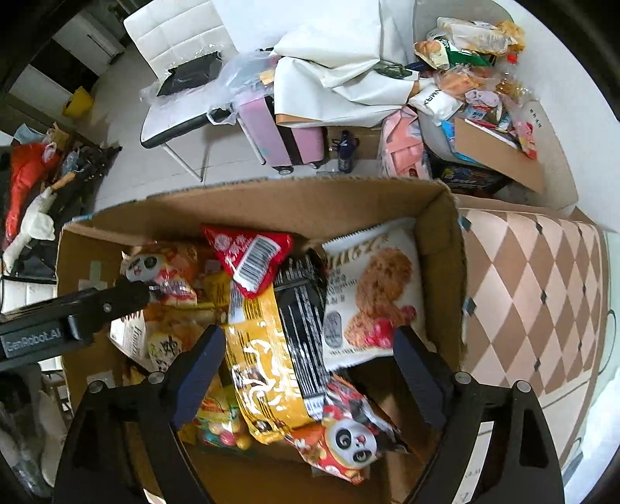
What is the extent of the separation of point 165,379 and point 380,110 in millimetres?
699

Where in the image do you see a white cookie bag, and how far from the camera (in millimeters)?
(372, 295), 132 millimeters

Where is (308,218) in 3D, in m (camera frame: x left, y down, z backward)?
(0.000, -0.027, -0.145)

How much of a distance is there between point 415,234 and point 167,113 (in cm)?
88.6

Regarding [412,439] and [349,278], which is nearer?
[412,439]

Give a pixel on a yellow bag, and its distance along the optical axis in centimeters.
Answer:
(264, 357), 15.9 centimeters

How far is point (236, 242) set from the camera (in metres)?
0.155

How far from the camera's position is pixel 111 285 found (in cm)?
20.9

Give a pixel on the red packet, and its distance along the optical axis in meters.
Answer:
(252,255), 0.157 meters

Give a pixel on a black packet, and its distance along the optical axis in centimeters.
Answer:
(306, 322), 15.9 centimeters

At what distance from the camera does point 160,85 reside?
0.605 m

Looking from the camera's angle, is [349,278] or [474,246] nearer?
[349,278]

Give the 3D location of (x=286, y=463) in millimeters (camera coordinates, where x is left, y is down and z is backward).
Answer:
(22, 202, -179)

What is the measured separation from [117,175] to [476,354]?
183.1 cm

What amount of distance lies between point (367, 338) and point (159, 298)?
14.0 cm

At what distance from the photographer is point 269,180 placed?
0.104 metres

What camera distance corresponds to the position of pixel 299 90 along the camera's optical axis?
0.476 metres

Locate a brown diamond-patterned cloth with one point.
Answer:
[535, 295]

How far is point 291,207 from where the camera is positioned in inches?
5.09

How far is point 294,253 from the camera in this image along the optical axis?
0.177 metres

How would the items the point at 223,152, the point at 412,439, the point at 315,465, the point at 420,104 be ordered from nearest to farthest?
the point at 412,439 < the point at 315,465 < the point at 420,104 < the point at 223,152

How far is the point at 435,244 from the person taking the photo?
0.362 feet
